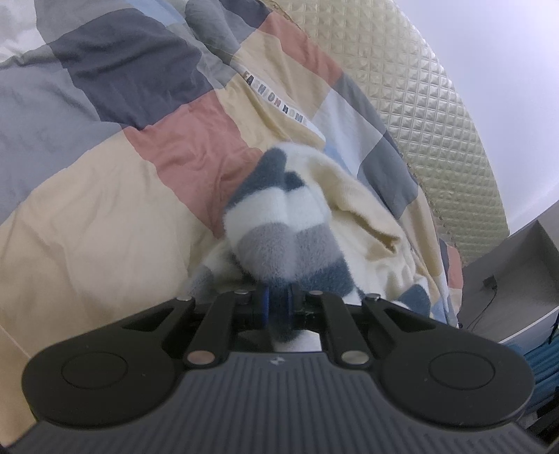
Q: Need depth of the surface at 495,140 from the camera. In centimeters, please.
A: I'd say 90.3 centimeters.
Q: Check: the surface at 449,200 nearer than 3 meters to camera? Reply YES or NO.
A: YES
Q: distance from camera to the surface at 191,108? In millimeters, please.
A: Around 295 millimeters.
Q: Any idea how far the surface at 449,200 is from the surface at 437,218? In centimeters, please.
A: Best guess: 10.8 centimeters.
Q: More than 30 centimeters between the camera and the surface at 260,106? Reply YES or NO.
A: YES
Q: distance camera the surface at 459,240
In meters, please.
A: 1.136 meters from the camera.
